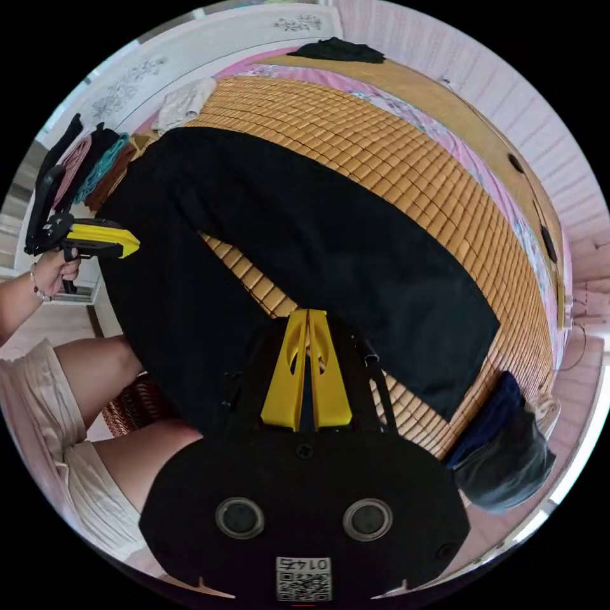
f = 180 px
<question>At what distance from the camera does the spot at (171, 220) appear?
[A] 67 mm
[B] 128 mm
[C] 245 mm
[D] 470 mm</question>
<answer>[C] 245 mm</answer>
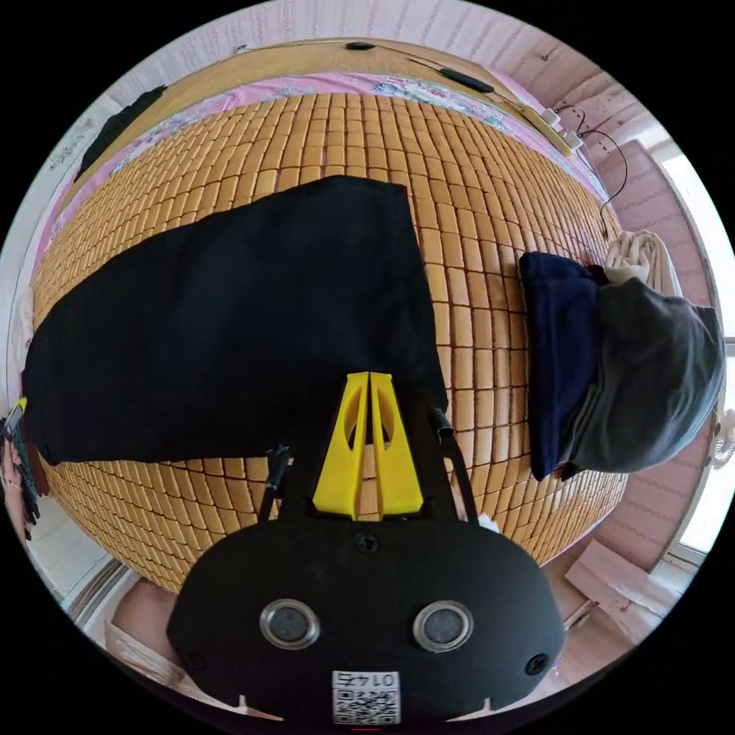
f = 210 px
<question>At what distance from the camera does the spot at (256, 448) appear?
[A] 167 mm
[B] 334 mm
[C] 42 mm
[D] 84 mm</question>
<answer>[A] 167 mm</answer>
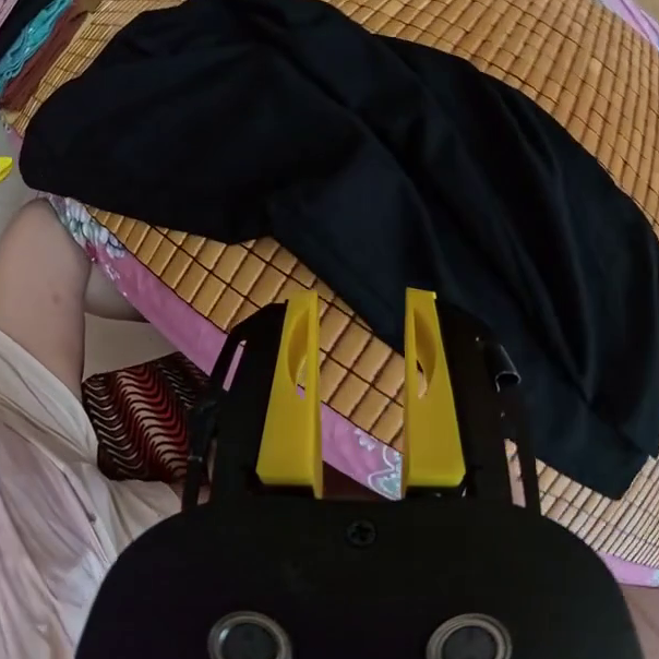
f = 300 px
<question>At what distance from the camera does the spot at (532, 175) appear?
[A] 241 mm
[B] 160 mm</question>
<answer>[A] 241 mm</answer>
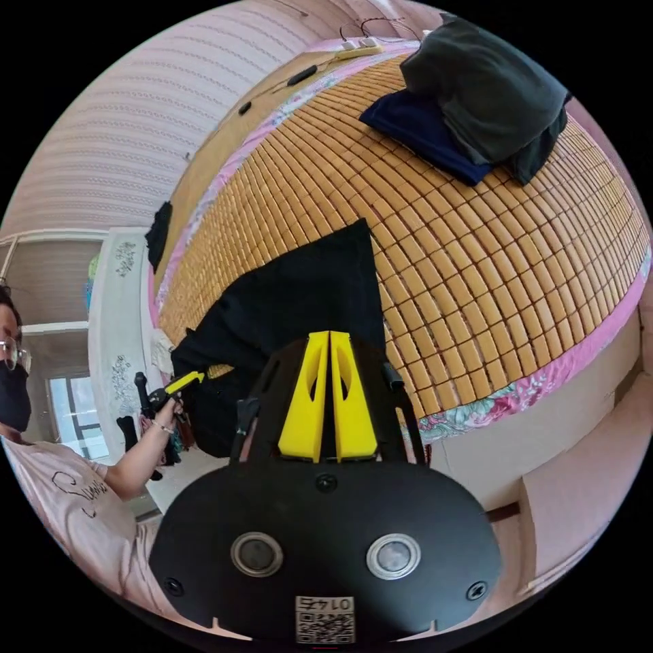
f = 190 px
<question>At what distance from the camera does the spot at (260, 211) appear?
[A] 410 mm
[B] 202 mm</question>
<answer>[A] 410 mm</answer>
